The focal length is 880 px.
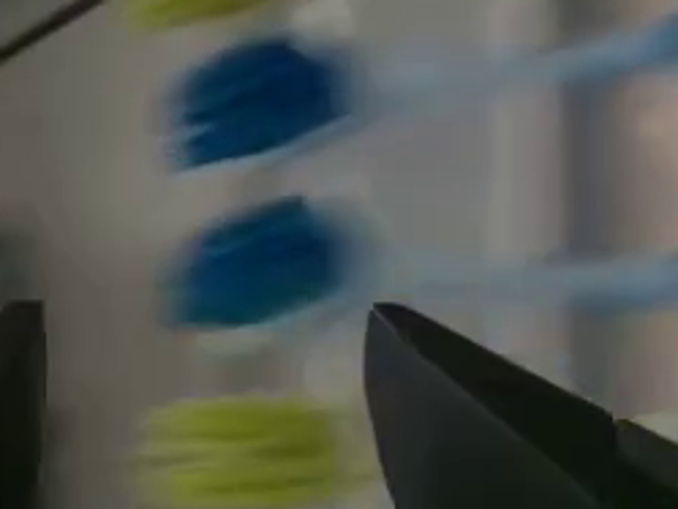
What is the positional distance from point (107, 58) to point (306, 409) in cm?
251.2

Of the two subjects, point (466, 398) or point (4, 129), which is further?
point (4, 129)

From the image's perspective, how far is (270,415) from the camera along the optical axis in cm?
27.0

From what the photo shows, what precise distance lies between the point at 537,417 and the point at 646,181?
0.323m

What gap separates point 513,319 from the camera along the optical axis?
35.7 cm

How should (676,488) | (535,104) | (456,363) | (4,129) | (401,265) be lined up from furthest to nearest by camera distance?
(4,129), (535,104), (401,265), (456,363), (676,488)

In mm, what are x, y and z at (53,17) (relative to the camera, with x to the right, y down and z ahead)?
(-1002, -838, 2954)

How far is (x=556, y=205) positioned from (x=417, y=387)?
302 mm

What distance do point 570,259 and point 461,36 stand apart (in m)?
0.104

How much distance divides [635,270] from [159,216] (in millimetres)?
2012

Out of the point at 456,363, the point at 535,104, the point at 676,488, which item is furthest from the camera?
the point at 535,104

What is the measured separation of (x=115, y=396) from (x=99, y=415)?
10.4cm

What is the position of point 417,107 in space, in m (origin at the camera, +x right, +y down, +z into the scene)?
(0.027, -0.054, 0.334)

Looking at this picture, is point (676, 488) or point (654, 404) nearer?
point (676, 488)

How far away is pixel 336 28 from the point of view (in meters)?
0.309

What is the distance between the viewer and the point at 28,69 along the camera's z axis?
3048 mm

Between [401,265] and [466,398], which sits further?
[401,265]

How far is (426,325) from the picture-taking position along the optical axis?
103 millimetres

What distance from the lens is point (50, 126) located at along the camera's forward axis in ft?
9.388

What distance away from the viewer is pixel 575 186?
0.386m

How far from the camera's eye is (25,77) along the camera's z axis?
3.065m

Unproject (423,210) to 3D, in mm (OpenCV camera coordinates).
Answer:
(28, -16, 334)

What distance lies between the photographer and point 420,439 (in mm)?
94
